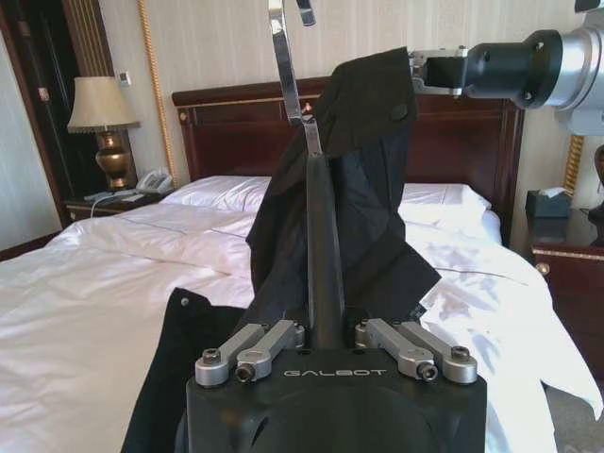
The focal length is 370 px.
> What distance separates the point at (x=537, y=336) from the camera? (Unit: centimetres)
Roughly 79.7 centimetres.
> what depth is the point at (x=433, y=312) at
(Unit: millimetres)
Roughly 851 millimetres.
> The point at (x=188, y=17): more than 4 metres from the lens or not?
Nope.
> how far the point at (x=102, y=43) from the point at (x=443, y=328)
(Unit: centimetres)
Roughly 282.8 centimetres.
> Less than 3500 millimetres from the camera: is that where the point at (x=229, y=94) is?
Yep.
